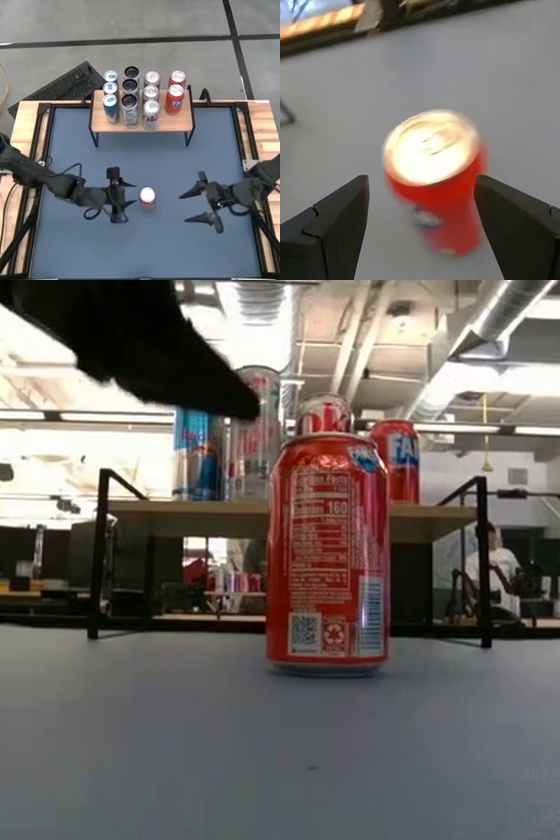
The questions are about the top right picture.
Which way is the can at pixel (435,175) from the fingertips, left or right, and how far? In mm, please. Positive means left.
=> -10
